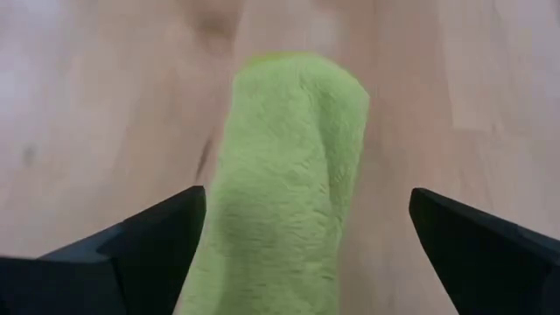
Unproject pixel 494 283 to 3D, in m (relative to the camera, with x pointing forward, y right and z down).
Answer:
(0.068, 0.052, 0.031)

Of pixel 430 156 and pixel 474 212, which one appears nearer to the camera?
pixel 474 212

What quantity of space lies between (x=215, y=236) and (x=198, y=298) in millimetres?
28

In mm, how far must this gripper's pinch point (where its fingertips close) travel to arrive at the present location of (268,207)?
18

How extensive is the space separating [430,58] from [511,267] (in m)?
0.176

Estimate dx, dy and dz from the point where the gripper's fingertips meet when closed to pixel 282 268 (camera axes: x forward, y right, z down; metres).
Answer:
(0.002, -0.010, 0.025)

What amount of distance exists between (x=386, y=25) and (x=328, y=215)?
0.163 m

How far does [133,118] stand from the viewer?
164 mm

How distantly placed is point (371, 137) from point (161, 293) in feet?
0.454

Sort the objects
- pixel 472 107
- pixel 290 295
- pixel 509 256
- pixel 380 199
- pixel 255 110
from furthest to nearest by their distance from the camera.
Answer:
pixel 472 107, pixel 380 199, pixel 255 110, pixel 290 295, pixel 509 256

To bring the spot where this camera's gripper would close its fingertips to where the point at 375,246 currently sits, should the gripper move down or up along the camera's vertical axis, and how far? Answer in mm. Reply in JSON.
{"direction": "down", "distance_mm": 28}

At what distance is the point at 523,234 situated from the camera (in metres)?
0.067

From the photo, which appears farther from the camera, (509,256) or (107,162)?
(107,162)

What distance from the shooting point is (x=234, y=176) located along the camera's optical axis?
124 millimetres

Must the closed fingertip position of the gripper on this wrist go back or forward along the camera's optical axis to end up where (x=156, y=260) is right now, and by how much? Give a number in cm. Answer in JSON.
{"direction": "back", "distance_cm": 3.4}

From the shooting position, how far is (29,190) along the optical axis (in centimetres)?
14.4

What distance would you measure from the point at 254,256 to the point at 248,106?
6.7 cm

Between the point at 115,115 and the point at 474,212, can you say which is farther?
the point at 115,115

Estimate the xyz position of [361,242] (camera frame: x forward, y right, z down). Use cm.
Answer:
(14.9, 4.3, 4.5)

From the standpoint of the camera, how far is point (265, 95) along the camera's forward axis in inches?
5.14

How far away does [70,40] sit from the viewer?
180mm

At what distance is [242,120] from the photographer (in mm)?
131

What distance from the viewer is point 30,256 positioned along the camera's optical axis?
0.133 meters

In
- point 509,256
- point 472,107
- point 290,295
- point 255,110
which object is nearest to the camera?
point 509,256

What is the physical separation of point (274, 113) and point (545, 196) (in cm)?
17.4

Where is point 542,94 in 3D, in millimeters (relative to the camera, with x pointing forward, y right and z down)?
(197, 185, -45)

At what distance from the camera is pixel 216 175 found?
0.131m
